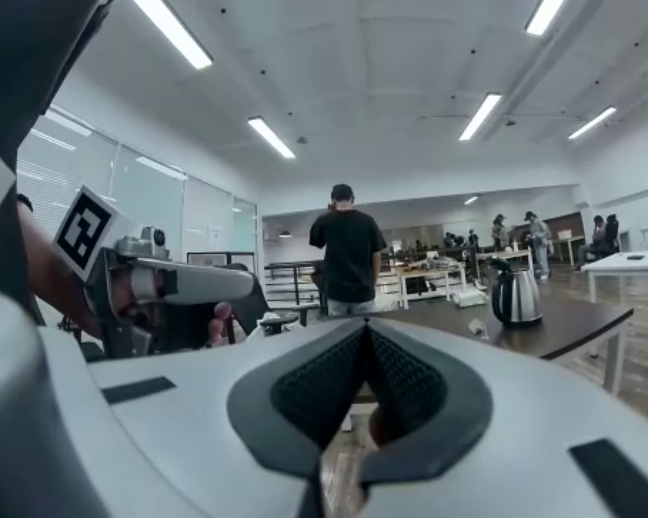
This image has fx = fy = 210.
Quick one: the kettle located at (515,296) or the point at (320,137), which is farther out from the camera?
The point at (320,137).

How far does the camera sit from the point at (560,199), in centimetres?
About 342.4 centimetres.

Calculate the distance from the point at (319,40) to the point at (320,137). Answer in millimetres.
About 2273 millimetres.

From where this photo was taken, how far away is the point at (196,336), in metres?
About 0.197 metres.

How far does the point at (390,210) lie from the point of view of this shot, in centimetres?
About 553.4 centimetres.

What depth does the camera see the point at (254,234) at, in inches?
About 185.0 inches.

